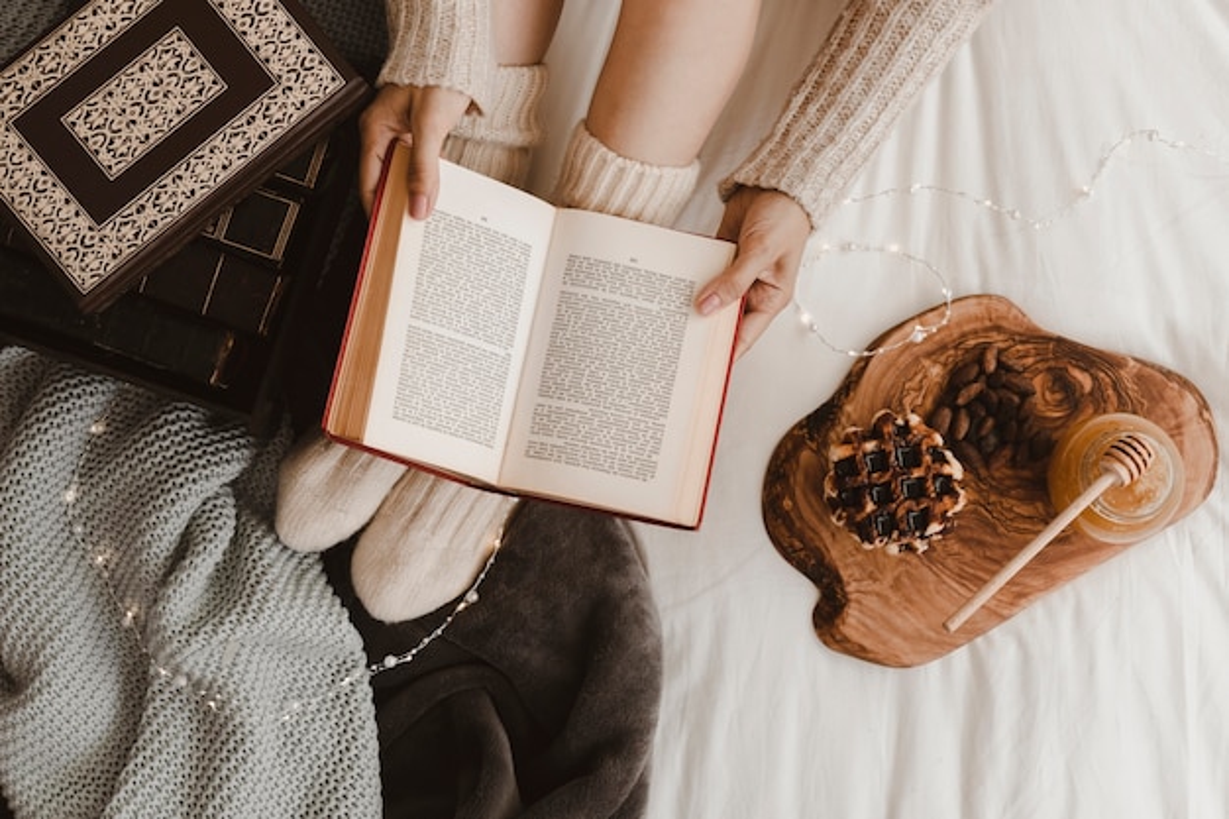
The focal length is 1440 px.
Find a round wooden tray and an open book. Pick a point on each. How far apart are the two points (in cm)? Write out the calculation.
Round wooden tray: pixel (994, 486), depth ~ 112.4 cm
Open book: pixel (536, 350), depth ~ 102.4 cm
Gap in the image plane ~ 36.7 cm
Depth gap = 112.4 - 102.4 = 10.0 cm
Straight-line distance = sqrt(gap in the image plane**2 + depth gap**2) = sqrt(36.7**2 + 10.0**2) = 38.0 cm
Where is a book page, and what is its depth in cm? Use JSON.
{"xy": [460, 325], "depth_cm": 99.6}
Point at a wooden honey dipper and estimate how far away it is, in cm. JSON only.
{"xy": [1110, 478], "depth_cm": 104.1}
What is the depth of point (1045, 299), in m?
1.155
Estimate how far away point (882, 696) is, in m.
1.126
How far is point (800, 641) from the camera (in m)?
1.132
